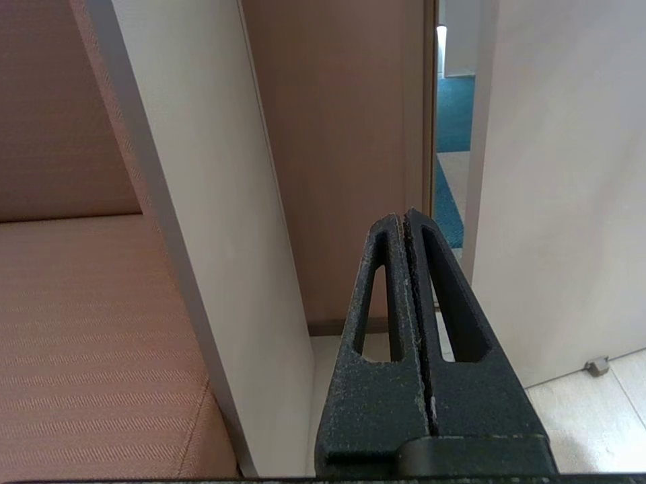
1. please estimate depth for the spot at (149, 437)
46.0 cm, roughly.
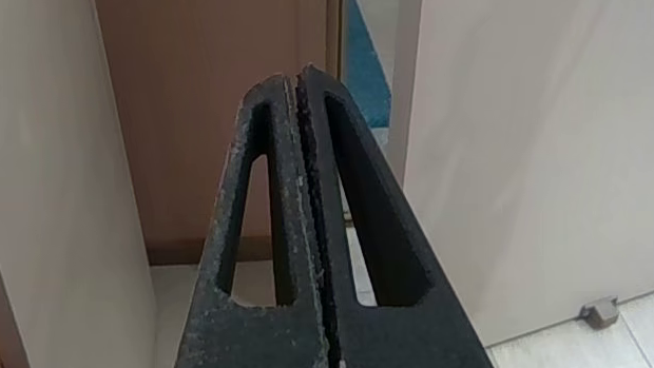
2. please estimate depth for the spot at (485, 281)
88.9 cm, roughly.
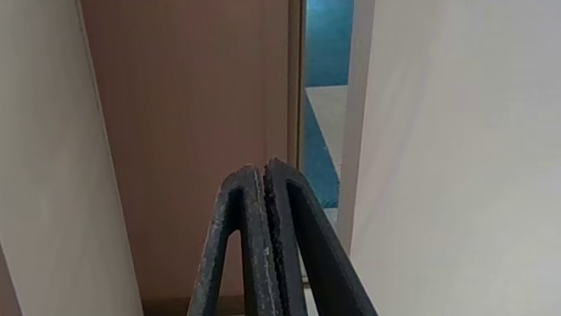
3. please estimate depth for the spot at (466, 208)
76.3 cm, roughly.
